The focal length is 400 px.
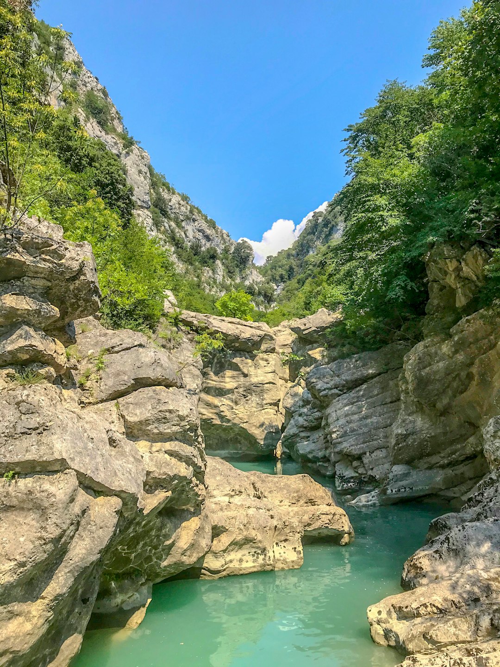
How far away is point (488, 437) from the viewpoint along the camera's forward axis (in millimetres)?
8977

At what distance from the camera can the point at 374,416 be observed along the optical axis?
15.5 m

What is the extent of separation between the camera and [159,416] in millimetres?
7289

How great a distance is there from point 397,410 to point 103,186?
908 inches

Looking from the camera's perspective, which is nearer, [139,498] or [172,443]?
[139,498]

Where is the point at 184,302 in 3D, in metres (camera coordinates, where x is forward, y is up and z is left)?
(27.30, 2.12, 4.51)

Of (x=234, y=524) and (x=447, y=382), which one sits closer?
(x=234, y=524)

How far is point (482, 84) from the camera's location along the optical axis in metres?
11.4

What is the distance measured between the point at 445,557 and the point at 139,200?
5513 cm

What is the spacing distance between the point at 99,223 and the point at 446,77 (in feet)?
49.4

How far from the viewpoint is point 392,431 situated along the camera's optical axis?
14.1 meters

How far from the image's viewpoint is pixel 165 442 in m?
7.42

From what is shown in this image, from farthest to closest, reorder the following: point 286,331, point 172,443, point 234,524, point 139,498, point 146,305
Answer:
point 286,331, point 146,305, point 234,524, point 172,443, point 139,498

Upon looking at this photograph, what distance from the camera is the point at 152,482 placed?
687 cm

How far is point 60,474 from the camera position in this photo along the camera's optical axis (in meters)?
4.81

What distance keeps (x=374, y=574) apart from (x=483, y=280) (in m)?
8.06

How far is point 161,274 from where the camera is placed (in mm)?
19812

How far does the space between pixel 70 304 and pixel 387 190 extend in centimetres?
1528

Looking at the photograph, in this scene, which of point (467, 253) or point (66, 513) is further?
point (467, 253)

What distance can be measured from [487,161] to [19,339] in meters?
13.3

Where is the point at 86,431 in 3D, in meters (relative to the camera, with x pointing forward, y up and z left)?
(5.69, -1.40, 2.35)

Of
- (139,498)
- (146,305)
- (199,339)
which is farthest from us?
(199,339)

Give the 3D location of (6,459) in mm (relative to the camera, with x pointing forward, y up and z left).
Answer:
(4520, -1434, 2775)
